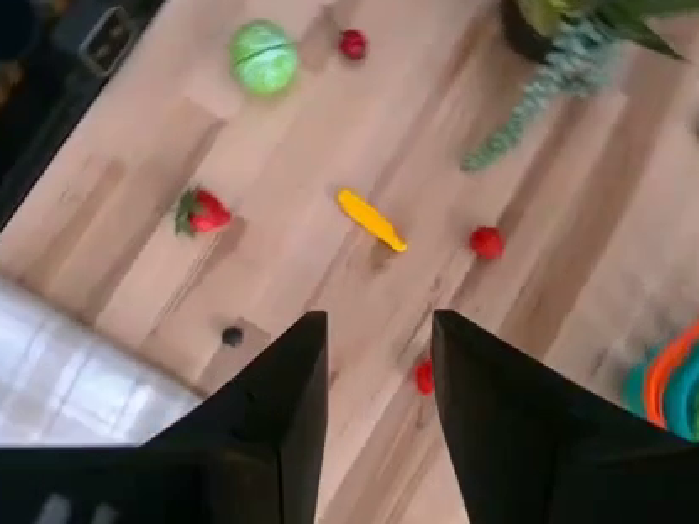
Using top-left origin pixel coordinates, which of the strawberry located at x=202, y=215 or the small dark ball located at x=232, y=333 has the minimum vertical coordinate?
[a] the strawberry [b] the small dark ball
[a] the strawberry
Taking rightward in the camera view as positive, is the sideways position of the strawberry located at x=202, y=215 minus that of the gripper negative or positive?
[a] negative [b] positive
[a] negative
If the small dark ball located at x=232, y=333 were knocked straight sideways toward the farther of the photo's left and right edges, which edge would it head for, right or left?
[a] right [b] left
[a] right
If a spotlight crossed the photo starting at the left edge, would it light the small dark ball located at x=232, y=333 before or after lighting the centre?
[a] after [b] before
[b] before
